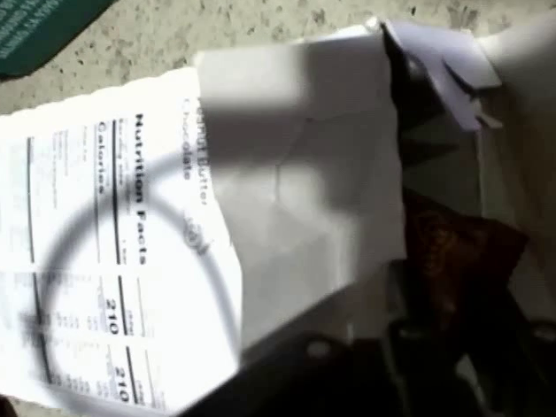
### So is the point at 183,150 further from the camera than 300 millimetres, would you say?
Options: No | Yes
No

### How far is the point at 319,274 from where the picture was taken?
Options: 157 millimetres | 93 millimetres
157 millimetres

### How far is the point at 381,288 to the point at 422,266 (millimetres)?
12 millimetres.

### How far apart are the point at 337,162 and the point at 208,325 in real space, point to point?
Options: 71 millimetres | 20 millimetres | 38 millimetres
71 millimetres

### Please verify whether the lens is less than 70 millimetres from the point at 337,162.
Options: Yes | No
No

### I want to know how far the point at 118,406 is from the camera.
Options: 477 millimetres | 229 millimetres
229 millimetres

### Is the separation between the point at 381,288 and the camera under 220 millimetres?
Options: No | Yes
Yes

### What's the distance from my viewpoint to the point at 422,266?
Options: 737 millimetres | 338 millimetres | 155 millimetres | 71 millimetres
155 millimetres

